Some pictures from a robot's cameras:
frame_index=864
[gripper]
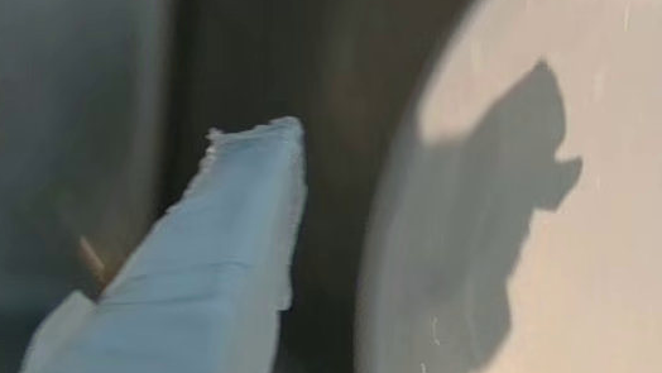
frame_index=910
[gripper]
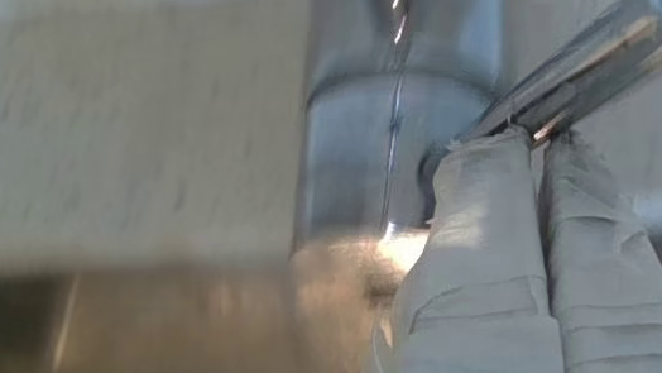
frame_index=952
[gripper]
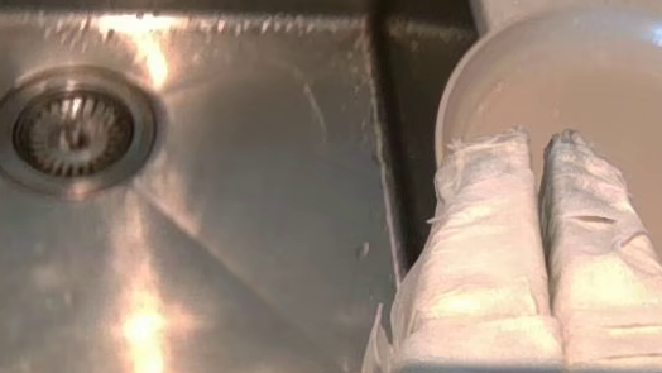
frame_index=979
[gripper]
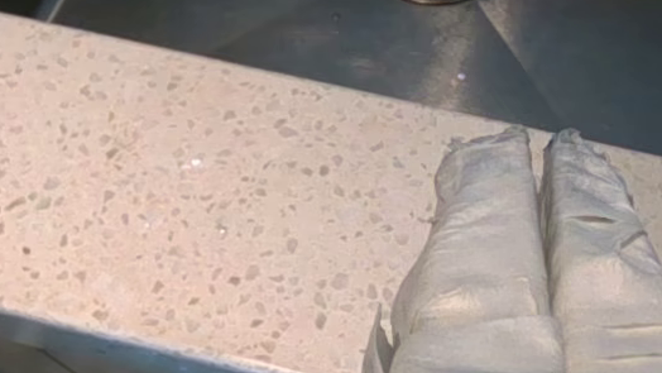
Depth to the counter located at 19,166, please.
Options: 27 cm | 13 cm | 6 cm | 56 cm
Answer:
27 cm
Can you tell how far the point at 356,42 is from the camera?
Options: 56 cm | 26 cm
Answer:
56 cm
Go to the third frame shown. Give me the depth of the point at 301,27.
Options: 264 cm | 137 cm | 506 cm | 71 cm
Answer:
71 cm
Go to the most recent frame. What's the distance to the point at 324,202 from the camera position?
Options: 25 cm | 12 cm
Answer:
25 cm
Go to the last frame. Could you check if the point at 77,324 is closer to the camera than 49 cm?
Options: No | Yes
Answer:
Yes
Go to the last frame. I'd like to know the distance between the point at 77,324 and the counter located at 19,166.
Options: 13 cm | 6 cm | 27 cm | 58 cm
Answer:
6 cm
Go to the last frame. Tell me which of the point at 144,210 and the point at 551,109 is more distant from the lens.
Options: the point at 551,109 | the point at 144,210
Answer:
the point at 551,109
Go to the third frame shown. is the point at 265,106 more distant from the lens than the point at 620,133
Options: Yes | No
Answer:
Yes
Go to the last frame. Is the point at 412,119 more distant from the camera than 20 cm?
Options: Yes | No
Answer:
Yes
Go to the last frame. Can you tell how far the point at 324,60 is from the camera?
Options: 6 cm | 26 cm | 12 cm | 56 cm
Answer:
56 cm
